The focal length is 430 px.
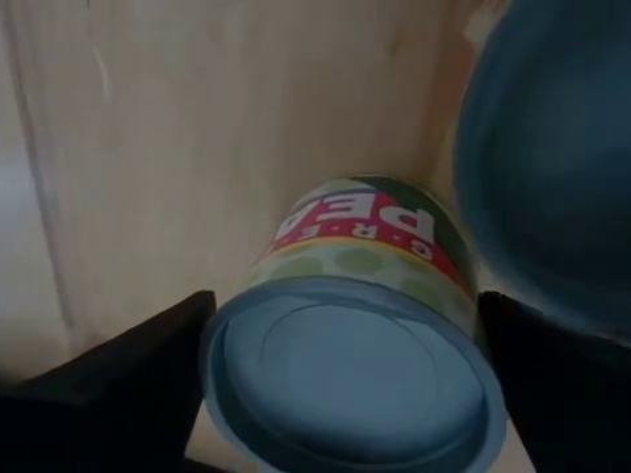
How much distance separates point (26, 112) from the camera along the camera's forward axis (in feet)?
0.483

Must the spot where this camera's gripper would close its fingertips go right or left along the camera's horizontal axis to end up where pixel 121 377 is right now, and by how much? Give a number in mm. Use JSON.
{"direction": "left", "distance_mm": 39}

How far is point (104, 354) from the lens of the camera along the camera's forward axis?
69 mm

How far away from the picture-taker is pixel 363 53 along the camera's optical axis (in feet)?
0.375

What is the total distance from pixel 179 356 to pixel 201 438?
0.157m

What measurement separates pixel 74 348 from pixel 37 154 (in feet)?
0.323

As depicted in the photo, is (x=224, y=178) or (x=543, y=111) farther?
(x=224, y=178)

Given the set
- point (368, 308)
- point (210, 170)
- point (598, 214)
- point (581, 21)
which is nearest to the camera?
point (368, 308)

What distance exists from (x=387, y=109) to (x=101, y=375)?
0.096m

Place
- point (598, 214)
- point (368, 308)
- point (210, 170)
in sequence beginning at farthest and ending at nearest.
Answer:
point (210, 170), point (598, 214), point (368, 308)

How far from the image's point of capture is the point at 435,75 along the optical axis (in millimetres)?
113

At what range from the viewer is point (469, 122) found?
0.115 m

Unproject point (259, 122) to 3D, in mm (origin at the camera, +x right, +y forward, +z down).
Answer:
(-17, 130, -35)

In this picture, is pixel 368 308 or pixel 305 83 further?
pixel 305 83

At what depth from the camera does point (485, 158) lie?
4.67 inches

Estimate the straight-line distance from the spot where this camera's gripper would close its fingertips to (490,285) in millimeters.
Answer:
55

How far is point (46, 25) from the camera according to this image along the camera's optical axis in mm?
131

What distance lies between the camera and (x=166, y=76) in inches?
5.12

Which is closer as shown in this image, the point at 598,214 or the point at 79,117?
the point at 598,214

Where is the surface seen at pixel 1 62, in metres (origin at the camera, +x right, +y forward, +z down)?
(-0.104, 0.140, -0.058)

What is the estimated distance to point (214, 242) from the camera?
15.5 cm

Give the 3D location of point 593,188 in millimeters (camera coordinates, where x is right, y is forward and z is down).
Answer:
(77, 117, -13)

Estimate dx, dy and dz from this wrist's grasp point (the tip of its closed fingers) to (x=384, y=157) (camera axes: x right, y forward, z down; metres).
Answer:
(0.011, 0.017, -0.044)

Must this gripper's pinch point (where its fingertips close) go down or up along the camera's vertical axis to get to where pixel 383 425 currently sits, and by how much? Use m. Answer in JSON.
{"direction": "down", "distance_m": 0.023}

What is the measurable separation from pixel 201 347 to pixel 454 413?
56 millimetres

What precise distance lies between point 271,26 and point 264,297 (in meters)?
0.078

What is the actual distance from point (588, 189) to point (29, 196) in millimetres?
193
